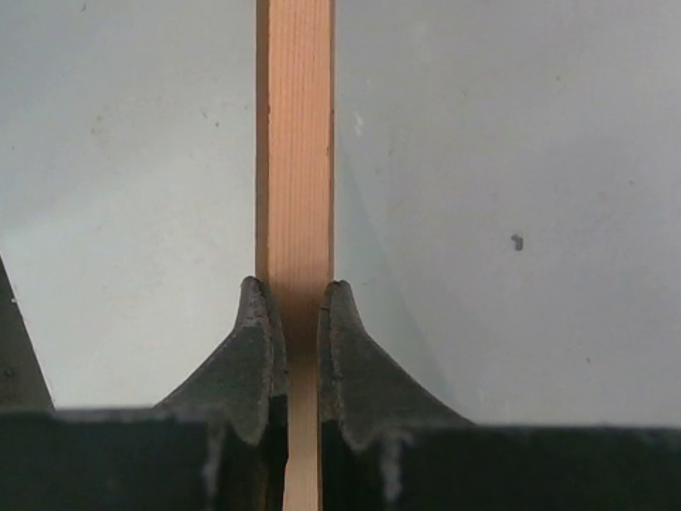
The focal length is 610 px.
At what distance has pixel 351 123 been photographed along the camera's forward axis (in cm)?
22.3

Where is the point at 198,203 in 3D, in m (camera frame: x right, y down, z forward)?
(-0.051, -0.019, 0.215)

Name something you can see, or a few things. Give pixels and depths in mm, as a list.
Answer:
- wooden strip (295, 96): 124 mm

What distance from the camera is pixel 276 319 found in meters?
0.118

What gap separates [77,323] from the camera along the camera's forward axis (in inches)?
8.24

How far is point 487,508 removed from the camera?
3.2 cm

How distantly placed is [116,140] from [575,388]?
19.2 cm

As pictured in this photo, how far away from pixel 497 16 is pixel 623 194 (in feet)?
0.276

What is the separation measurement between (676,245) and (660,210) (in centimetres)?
1.5

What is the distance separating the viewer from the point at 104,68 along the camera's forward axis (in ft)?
0.690

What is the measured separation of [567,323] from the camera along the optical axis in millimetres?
235

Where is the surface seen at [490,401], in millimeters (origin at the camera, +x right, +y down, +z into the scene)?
(55, 53, 231)

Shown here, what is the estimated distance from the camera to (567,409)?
23.5cm

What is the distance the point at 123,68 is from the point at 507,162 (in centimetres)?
14.5

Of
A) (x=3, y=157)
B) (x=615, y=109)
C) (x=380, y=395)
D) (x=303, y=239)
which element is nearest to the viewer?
(x=380, y=395)

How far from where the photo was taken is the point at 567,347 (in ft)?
0.771

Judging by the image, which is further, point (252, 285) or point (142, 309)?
point (142, 309)

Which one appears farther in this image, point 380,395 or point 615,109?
point 615,109
